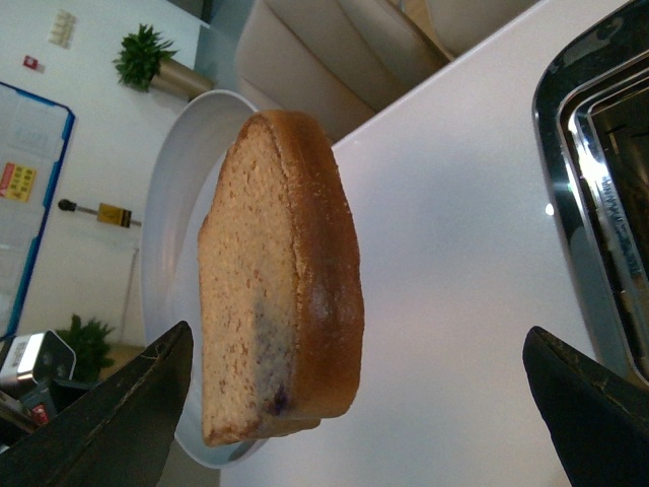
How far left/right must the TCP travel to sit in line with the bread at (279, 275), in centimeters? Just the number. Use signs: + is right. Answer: -2.0
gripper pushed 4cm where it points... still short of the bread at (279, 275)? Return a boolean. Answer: false
